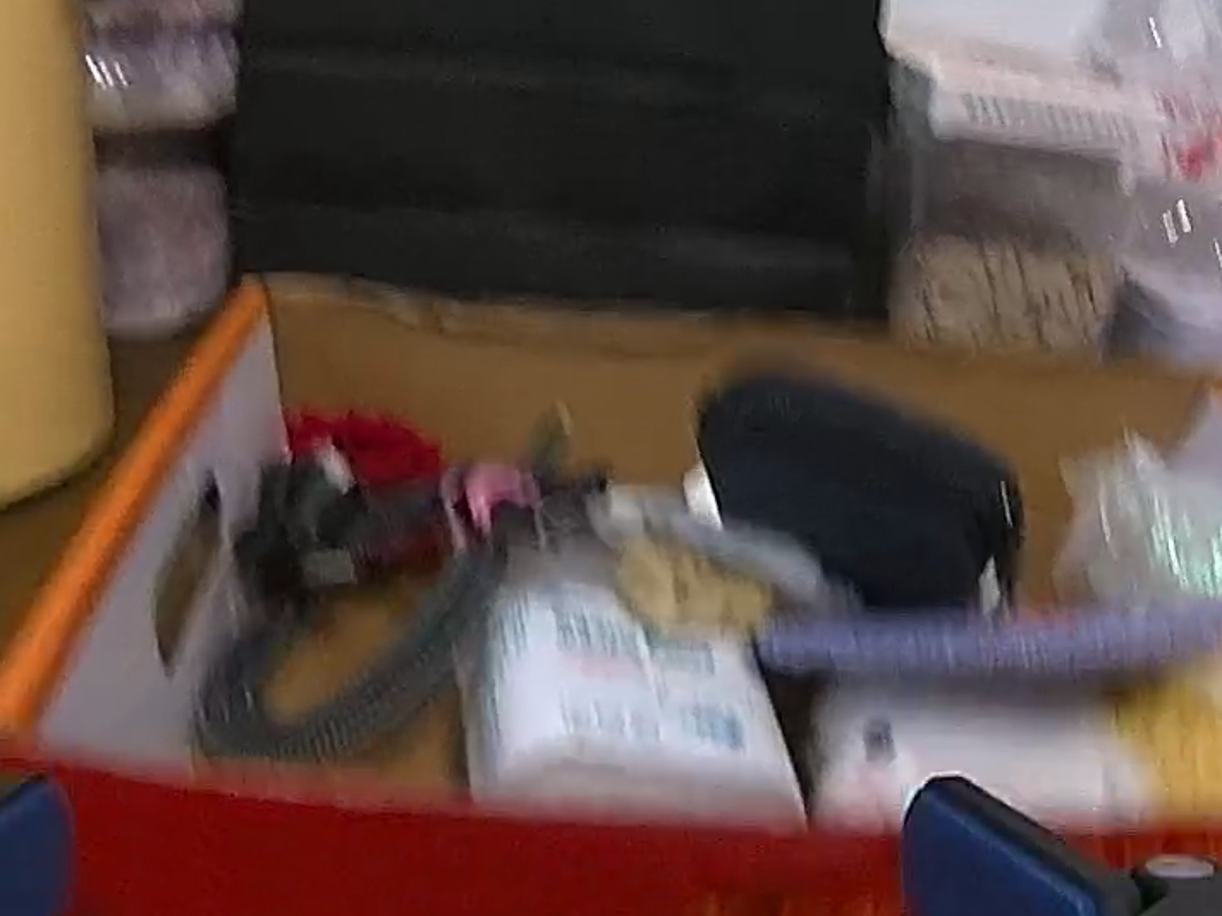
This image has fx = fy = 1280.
Query: To get to the dark pouch in this view, which way must the white packet slide, left or right?
Result: Right
Query: Tell me if the dark pouch is up or down from the white packet in this photo.
Result: Up
